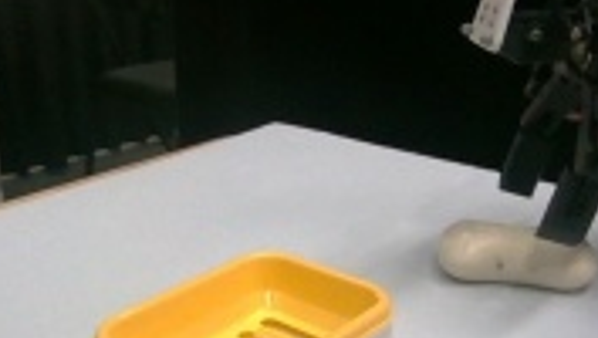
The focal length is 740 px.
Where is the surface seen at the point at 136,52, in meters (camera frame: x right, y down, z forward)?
(-0.611, -0.433, 2.772)

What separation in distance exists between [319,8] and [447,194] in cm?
67.3

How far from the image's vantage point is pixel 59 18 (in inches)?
99.19

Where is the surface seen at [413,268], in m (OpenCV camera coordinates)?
(0.074, 0.065, 0.476)

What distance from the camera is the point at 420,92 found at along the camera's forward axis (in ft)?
3.513

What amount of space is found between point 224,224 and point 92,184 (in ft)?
0.484

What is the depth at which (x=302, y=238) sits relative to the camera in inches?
20.46

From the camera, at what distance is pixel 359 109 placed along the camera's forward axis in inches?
46.15

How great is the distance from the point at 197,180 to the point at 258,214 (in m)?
0.095

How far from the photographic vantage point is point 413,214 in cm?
56.8

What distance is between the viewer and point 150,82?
2017 mm

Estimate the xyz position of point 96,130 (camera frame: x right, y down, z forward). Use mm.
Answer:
(-755, -141, 2715)

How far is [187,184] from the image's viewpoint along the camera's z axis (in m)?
0.626

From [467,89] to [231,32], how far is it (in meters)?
0.576

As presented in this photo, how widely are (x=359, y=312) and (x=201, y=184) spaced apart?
291 millimetres

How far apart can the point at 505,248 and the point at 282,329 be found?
15.4 cm

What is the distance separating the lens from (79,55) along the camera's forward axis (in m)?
2.604

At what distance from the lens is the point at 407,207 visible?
1.914 ft
